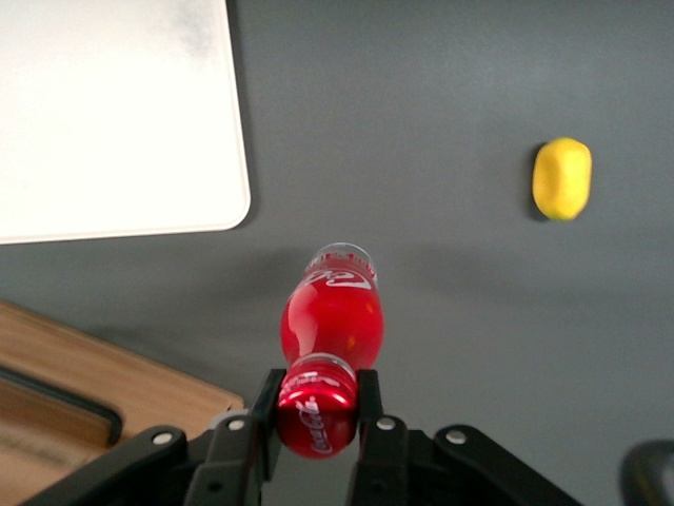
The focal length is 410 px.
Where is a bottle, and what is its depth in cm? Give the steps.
Pixel: (333, 318)
Edges: (282, 348), (378, 352)
Apparent span = √((378 − 282)² + (352 − 348)²) = 96 px
Real span ≈ 4.4 cm
Distance from the camera = focal length × real span ÷ apparent span = 410 × 4.4 ÷ 96 = 18.8 cm
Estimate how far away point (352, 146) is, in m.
0.42
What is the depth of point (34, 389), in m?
0.35
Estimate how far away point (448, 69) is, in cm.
40.0
